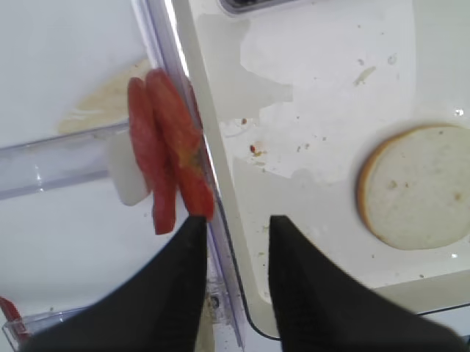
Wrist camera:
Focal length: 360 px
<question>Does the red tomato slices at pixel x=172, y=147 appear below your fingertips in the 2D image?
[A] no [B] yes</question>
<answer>A</answer>
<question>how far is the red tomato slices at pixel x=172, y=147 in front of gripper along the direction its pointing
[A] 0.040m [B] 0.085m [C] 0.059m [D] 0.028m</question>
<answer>B</answer>
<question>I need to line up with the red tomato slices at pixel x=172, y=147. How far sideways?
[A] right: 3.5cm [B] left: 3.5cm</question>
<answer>B</answer>
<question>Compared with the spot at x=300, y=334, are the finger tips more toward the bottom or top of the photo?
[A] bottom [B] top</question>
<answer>B</answer>
